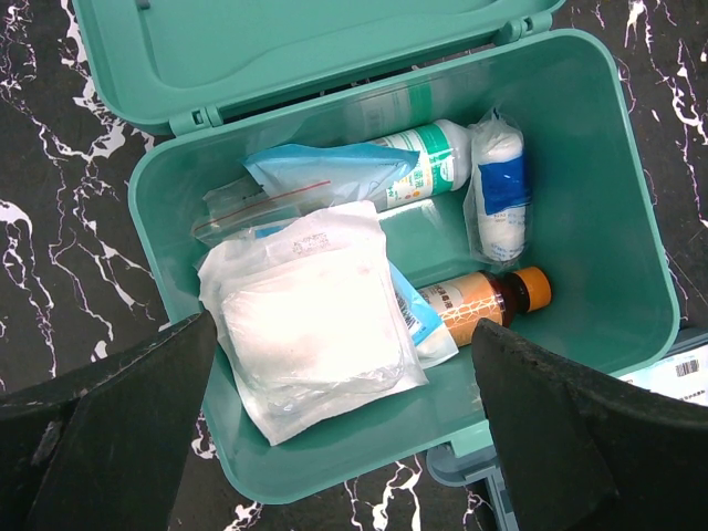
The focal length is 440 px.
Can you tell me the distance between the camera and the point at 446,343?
26.2cm

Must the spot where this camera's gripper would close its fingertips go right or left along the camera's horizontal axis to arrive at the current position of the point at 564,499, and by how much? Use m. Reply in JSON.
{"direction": "right", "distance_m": 0.044}

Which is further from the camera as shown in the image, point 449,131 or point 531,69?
point 449,131

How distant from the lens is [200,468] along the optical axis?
30.0cm

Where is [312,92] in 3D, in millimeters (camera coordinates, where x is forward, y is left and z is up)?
(196, 15, 79)

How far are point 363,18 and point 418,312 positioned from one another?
0.156 meters

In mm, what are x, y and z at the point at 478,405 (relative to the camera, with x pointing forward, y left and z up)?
(206, -63, -65)

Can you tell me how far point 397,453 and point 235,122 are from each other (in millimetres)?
154

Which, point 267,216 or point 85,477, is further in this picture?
point 267,216

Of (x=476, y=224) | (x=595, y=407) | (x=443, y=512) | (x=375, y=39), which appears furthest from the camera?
(x=443, y=512)

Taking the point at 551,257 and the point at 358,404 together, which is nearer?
the point at 358,404

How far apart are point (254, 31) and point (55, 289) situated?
20.9 cm

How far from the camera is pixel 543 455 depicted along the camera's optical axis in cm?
9.3

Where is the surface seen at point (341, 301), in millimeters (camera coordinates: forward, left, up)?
(207, 2, -16)

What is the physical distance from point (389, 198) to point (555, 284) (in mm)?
122

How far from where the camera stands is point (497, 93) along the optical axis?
23.9cm

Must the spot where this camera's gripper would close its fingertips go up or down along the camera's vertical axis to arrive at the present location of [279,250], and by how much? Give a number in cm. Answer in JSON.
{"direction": "up", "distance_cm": 2.7}

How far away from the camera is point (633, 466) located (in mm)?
63

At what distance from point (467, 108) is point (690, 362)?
0.872ft

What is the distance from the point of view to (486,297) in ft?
0.889

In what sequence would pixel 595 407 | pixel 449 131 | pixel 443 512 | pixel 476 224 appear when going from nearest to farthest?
pixel 595 407
pixel 449 131
pixel 476 224
pixel 443 512

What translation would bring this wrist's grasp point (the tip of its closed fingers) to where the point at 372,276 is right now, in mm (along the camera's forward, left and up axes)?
(59, -14, 15)

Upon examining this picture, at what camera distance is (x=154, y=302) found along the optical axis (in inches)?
11.50

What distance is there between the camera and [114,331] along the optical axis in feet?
0.948

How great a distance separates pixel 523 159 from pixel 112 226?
0.862ft

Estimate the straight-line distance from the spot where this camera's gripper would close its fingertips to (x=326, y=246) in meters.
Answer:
0.066

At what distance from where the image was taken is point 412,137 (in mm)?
264
